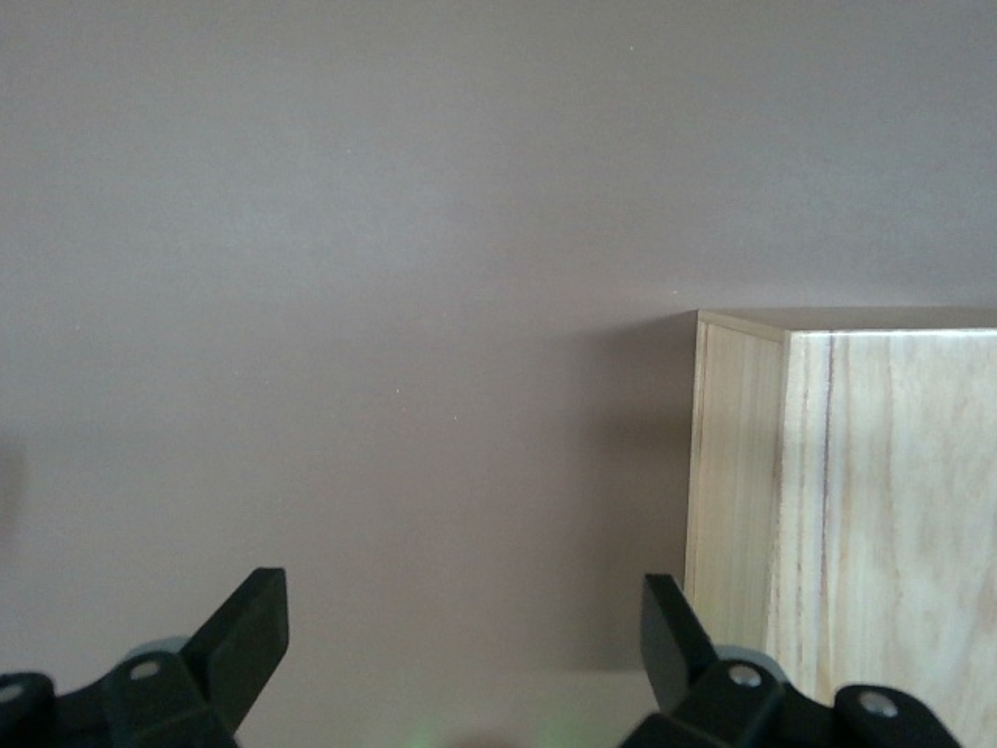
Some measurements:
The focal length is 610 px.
TCP to the block at (x=843, y=549) along tool axis:
0.261m.
the block at (x=843, y=549) left-right relation to gripper:
Right.
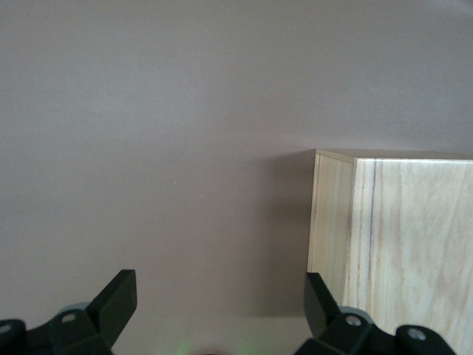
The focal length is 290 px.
TCP to the block at (x=392, y=242) along tool axis:
0.278m.
the block at (x=392, y=242) left-right relation to gripper:
Right.
